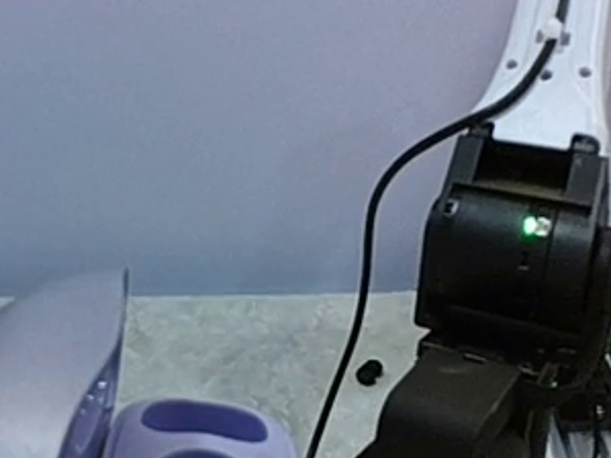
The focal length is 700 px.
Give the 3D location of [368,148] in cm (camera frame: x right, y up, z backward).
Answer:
(7.2, 9.0, -77.9)

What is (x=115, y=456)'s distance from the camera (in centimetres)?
8.5

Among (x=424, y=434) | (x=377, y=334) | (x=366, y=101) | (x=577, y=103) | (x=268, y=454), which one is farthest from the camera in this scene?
(x=366, y=101)

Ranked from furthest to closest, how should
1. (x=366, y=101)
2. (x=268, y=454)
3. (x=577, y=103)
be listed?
(x=366, y=101)
(x=577, y=103)
(x=268, y=454)

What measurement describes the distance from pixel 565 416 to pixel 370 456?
0.390m

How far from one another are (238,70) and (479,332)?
21.25 inches

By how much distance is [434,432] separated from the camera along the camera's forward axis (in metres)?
0.216

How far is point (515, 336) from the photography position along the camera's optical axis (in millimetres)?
269

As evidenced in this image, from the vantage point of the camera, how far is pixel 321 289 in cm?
85.4

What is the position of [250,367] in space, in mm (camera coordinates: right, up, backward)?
(-52, -133, -663)

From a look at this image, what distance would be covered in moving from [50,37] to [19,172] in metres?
0.181

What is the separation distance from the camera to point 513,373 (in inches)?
9.71

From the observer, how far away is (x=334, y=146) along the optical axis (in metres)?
0.781

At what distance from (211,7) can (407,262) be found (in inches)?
14.67

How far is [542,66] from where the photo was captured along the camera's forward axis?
0.296 meters

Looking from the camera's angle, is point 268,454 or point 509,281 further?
point 509,281

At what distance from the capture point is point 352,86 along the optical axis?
0.752 m

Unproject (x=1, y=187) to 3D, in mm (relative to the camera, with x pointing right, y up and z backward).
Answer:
(-387, 57, -829)

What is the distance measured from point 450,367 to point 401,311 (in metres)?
0.498

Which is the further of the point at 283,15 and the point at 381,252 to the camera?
the point at 381,252

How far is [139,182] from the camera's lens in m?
0.814

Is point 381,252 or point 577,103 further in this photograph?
point 381,252

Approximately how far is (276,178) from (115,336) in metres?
0.727
